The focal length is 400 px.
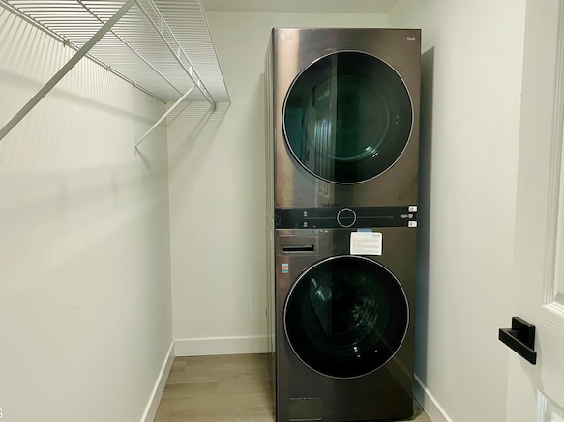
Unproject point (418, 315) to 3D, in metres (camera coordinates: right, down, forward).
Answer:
(0.74, 0.57, 2.18)

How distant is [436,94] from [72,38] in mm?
1598

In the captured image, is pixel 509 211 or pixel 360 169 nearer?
pixel 509 211

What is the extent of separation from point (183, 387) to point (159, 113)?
165cm

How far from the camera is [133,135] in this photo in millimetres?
1772

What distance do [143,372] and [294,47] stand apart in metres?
1.70

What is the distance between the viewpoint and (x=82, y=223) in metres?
1.20

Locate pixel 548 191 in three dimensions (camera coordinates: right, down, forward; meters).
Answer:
(0.54, -0.04, 0.81)

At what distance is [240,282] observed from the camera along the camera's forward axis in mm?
2736

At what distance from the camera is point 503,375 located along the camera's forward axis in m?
1.48

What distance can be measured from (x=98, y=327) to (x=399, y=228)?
137 cm

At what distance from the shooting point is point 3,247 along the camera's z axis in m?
0.80

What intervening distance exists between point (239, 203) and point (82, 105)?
152 centimetres

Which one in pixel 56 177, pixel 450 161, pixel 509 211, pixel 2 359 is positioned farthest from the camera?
pixel 450 161

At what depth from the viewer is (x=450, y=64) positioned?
5.89 ft

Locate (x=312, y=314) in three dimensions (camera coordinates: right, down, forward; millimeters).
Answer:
(153, 512, 1973)

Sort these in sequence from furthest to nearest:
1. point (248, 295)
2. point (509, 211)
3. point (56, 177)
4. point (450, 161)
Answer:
1. point (248, 295)
2. point (450, 161)
3. point (509, 211)
4. point (56, 177)

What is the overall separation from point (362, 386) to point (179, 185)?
5.35 feet

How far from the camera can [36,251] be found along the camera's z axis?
3.06 ft

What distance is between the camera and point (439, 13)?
187 centimetres

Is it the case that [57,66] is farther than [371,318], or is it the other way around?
[371,318]

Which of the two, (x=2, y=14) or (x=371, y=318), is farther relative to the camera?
(x=371, y=318)

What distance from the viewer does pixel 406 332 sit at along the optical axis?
1.99 metres
